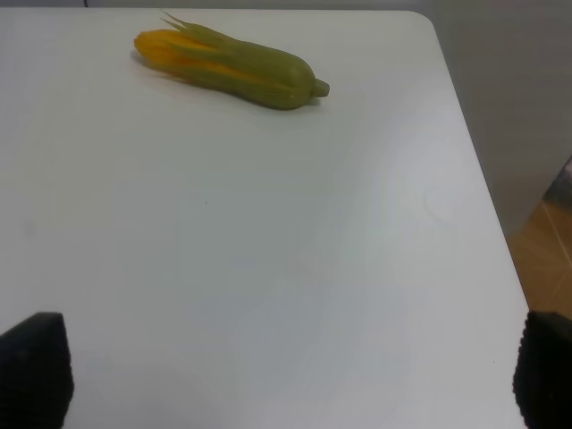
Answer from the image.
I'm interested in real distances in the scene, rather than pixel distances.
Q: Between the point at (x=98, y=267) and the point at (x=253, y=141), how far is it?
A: Roughly 177 millimetres
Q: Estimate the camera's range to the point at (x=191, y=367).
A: Roughly 358 millimetres
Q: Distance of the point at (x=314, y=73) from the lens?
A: Roughly 564 millimetres
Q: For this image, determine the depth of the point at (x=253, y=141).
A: Roughly 496 millimetres
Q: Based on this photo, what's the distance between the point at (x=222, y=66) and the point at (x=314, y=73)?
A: Roughly 98 millimetres
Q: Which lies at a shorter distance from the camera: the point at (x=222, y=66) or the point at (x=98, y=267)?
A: The point at (x=98, y=267)
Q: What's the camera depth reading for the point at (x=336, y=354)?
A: Roughly 366 millimetres
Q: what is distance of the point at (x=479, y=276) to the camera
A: Roughly 408 millimetres
